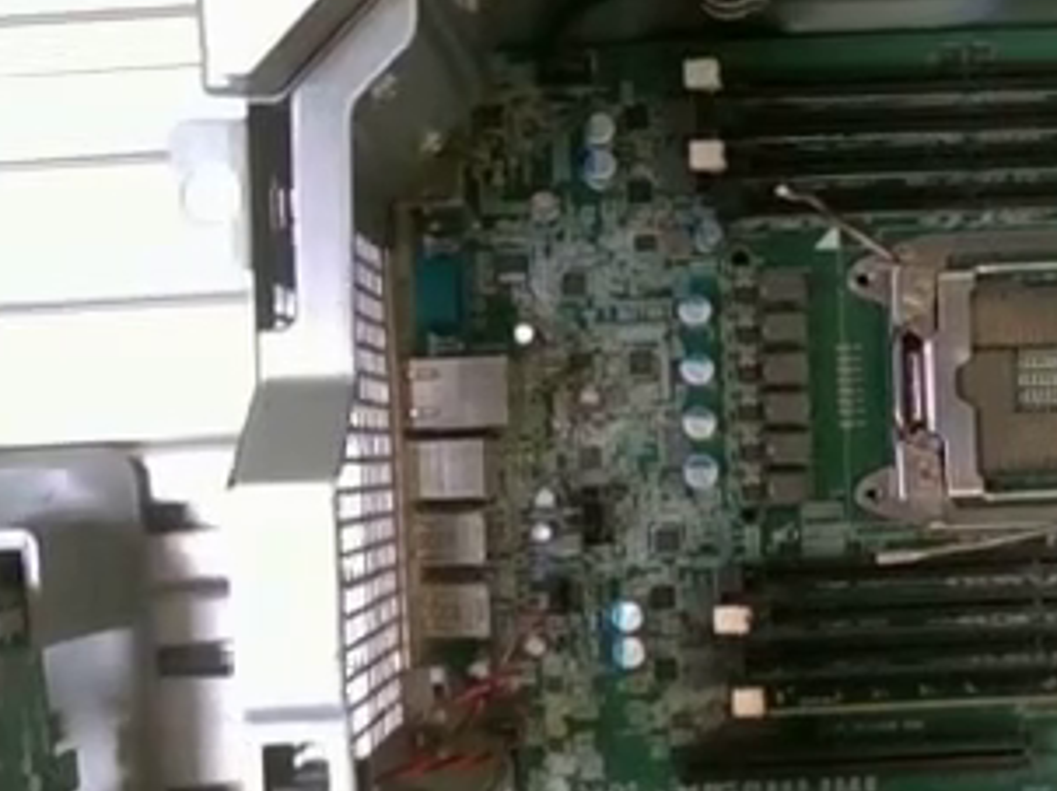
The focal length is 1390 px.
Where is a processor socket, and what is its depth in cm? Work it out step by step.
Position in the image: (1051, 355)
Edge pixels: (1045, 235), (1054, 515)
Apparent size = √((1054 - 1045)² + (515 - 235)²) = 280 px
True size ≈ 7.2 cm
Distance from the camera = focal length · true size / apparent size = 1390 · 7.2 / 280 = 35.7 cm
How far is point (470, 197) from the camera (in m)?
0.355
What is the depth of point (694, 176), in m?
0.352
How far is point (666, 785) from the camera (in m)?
0.358
